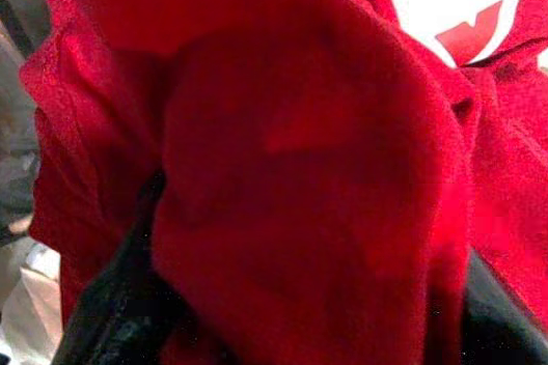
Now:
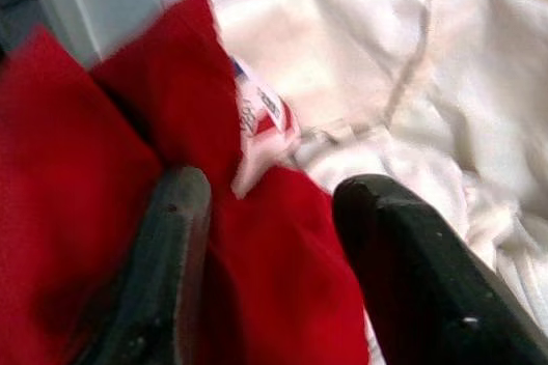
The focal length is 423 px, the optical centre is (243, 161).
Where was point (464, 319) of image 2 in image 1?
on the gripper
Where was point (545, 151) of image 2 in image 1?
out of view
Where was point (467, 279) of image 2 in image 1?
on the gripper
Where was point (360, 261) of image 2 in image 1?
on the gripper
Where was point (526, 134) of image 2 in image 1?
out of view
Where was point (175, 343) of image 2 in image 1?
on the gripper
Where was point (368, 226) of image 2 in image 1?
on the gripper
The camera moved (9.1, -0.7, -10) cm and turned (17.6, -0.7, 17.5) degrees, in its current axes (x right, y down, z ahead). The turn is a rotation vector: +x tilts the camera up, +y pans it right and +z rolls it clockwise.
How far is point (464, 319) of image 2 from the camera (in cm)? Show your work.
Same point in image 1: it moves with the camera, so can't triangulate
Depth ≈ 5.7 cm
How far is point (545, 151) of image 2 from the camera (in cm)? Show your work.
Same point in image 1: out of view, so can't triangulate
Depth ≈ 24.1 cm
